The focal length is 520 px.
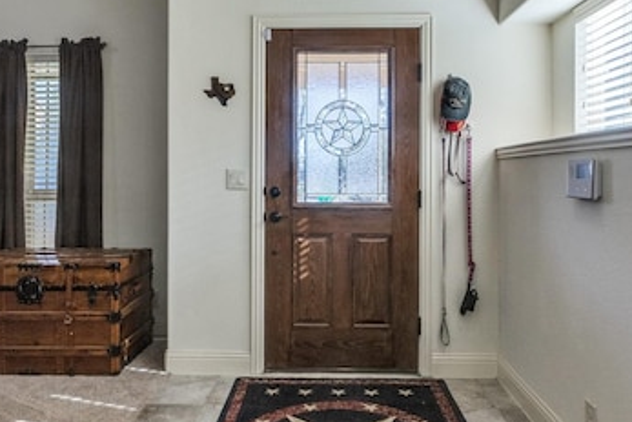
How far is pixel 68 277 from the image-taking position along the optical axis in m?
3.05

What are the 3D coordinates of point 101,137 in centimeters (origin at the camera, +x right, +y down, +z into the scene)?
(-154, -54, 370)

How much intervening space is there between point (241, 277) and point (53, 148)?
1820 millimetres

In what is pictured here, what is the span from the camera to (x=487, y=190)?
3.06 meters

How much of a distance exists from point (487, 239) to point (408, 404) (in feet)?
3.39

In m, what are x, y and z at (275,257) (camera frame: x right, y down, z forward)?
(-0.24, 0.26, 3.13)

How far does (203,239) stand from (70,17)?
204 cm

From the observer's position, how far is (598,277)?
194 centimetres

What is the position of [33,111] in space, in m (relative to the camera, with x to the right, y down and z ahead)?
(-2.06, -0.74, 3.76)

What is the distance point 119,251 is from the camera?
11.3 feet

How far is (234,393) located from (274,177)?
3.94ft

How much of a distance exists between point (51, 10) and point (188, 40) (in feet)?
4.76

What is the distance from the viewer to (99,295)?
3079mm

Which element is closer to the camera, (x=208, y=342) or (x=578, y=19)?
(x=578, y=19)

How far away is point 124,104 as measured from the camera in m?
3.73

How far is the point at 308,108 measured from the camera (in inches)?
120

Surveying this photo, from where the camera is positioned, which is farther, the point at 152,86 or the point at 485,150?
the point at 152,86

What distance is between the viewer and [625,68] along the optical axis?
2.29 meters

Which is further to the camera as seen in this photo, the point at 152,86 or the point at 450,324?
the point at 152,86

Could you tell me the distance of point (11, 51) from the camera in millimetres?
3653

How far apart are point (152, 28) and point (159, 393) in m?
2.45
